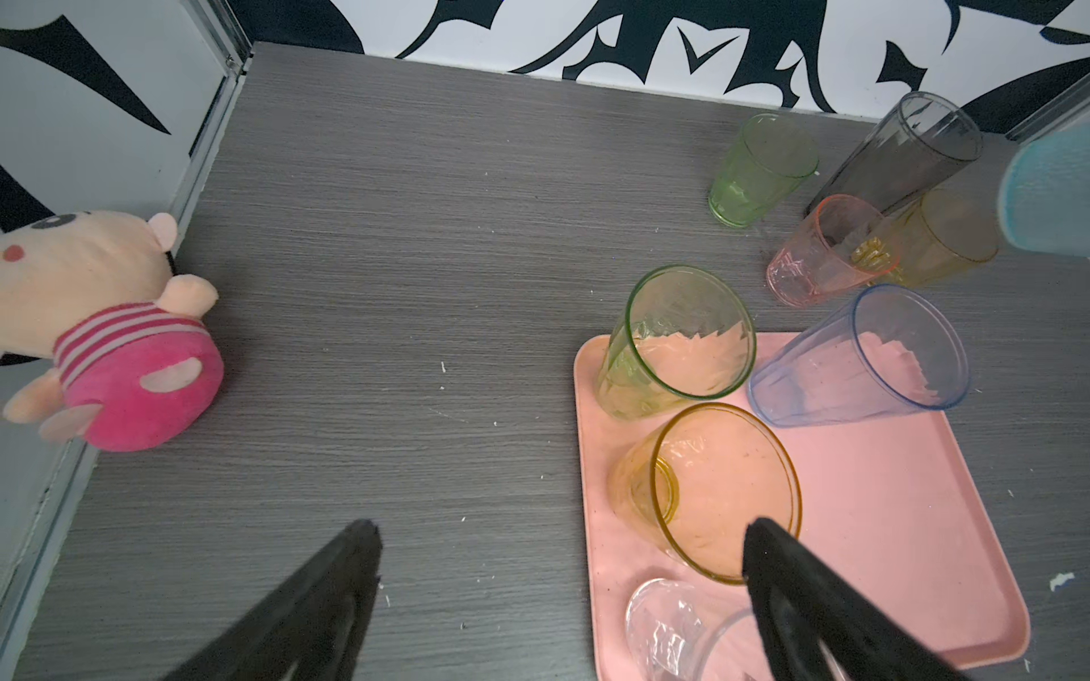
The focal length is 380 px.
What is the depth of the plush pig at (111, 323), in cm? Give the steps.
Real span ≈ 16.6 cm
Opposite edges: (111, 211), (111, 450)
Apparent span = 450 − 211 = 239 px
Depth = focal length × real span / apparent span = 380 × 16.6 / 239 = 26.4 cm
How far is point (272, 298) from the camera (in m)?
0.348
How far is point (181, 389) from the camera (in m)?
0.254
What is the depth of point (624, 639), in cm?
28.4
